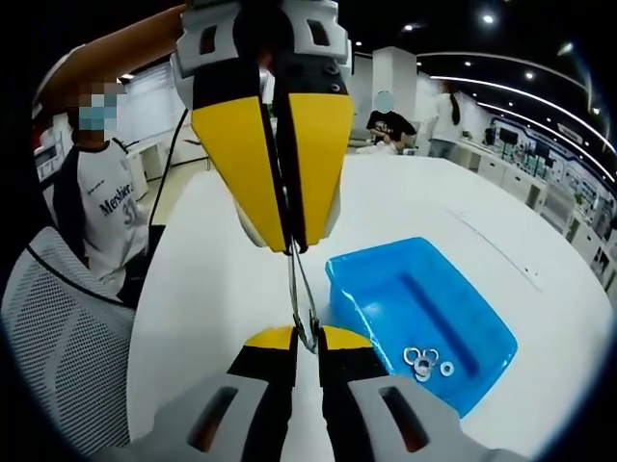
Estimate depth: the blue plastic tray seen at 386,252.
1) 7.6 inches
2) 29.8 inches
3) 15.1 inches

1) 7.6 inches

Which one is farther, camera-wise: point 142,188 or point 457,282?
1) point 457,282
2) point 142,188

2) point 142,188

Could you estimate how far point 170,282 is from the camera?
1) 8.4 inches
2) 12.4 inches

1) 8.4 inches

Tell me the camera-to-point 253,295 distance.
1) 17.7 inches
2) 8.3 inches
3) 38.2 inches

2) 8.3 inches

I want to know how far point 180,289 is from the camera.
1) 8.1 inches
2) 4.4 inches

1) 8.1 inches

